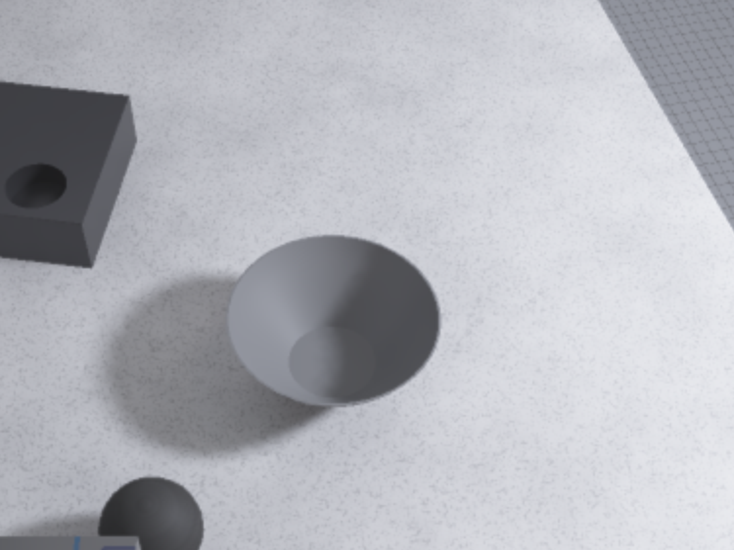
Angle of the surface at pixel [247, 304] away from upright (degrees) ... 34
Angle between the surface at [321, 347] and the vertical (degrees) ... 90
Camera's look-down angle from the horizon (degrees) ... 50
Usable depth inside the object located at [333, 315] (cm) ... 4
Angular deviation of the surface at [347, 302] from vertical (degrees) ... 40
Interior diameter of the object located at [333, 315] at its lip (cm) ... 9
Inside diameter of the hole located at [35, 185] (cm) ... 3
